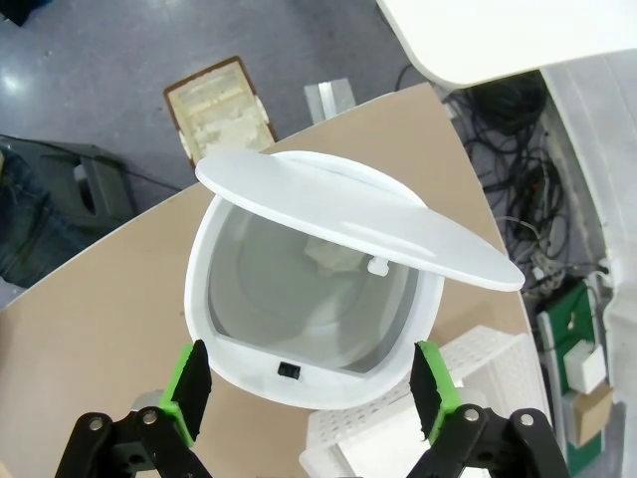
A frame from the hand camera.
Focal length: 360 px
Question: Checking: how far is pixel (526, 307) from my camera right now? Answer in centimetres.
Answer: approx. 126.5 centimetres

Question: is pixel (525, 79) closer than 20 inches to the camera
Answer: nope

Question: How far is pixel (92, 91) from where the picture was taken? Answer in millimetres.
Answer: approx. 1097 millimetres

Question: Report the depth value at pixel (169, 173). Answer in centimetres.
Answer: approx. 114.4 centimetres

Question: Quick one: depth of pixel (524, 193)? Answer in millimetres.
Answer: approx. 1257 millimetres

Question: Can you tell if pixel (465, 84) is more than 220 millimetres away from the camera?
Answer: yep

